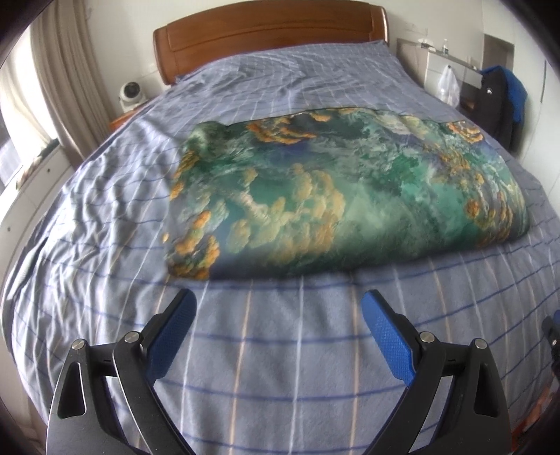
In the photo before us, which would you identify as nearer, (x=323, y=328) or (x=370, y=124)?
(x=323, y=328)

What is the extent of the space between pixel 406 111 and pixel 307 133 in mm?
477

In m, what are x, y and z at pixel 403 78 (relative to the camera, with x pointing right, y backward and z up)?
(0.715, -0.851, 0.878)

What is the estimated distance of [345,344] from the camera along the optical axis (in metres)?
0.163

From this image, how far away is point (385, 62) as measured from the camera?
993mm

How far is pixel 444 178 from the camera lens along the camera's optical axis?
0.189 m

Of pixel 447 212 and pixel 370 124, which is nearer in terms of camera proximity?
pixel 447 212

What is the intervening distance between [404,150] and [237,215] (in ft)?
0.696

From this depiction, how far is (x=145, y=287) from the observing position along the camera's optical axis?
21.2 centimetres

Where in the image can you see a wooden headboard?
(268,30)

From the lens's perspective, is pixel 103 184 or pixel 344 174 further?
pixel 103 184

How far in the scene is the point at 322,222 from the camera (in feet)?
0.595

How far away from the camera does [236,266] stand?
0.193 m

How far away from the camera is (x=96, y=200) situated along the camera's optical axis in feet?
1.142

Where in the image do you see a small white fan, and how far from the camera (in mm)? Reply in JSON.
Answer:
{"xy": [132, 92], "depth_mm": 1268}

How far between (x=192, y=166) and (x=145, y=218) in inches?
5.34

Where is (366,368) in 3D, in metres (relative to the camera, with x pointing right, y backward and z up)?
(0.075, -0.146, -0.115)

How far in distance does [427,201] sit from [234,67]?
1294mm

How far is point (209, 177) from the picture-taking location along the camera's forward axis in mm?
225
